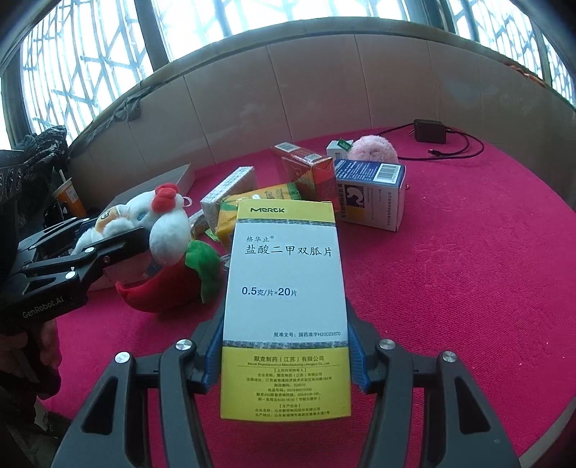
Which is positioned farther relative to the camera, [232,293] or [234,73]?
[234,73]

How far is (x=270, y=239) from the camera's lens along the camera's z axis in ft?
0.375

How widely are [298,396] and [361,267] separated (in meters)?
0.131

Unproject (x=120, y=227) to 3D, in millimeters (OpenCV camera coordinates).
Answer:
(-116, -12, 125)

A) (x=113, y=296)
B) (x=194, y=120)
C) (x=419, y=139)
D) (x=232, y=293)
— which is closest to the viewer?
(x=232, y=293)

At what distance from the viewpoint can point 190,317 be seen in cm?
18.9

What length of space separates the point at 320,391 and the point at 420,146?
0.437 m

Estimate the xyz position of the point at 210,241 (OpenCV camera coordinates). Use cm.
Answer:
(-9.5, -0.5, 27.1)

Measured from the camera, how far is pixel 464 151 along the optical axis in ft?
0.956

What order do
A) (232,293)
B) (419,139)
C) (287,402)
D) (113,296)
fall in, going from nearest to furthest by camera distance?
1. (287,402)
2. (232,293)
3. (113,296)
4. (419,139)

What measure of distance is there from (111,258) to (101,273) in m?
0.013

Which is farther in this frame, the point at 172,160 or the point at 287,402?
the point at 172,160

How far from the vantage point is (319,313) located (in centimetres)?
9.5

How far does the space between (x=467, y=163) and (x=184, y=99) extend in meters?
0.602

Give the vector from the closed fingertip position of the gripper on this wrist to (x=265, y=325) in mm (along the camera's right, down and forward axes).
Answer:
(-9, -1, -38)

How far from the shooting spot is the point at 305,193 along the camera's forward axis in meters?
0.196

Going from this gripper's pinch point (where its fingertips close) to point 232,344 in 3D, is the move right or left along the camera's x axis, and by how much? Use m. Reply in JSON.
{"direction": "left", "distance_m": 0.024}

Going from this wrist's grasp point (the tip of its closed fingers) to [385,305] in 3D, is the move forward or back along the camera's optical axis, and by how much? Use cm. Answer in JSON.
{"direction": "forward", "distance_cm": 2.2}

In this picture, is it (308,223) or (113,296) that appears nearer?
(308,223)

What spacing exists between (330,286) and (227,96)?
19.55 inches

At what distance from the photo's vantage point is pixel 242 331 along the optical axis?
3.54 inches

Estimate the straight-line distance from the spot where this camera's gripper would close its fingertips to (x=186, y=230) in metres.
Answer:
0.083

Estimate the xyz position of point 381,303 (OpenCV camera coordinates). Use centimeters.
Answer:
(7.3, 4.5, 15.3)

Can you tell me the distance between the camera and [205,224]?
28.3 centimetres

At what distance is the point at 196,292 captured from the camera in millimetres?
194

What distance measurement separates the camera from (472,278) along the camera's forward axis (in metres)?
0.137

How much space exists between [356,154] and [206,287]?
8.18 inches
